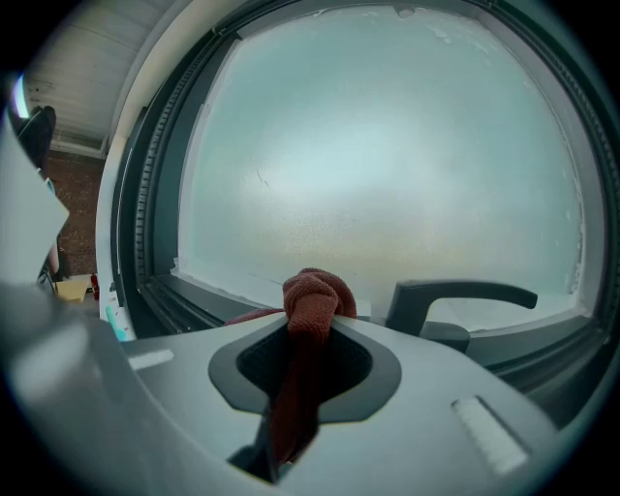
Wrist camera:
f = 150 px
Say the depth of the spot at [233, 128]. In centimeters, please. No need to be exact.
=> Maybe 18 cm.
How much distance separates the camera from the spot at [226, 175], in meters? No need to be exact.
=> 0.19 m, roughly.
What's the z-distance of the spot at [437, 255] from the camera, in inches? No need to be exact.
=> It's 4 in away.
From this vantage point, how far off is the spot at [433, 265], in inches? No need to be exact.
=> 4 in or so.
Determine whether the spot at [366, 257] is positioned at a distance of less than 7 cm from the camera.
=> no
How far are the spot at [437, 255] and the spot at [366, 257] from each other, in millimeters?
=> roughly 65 mm
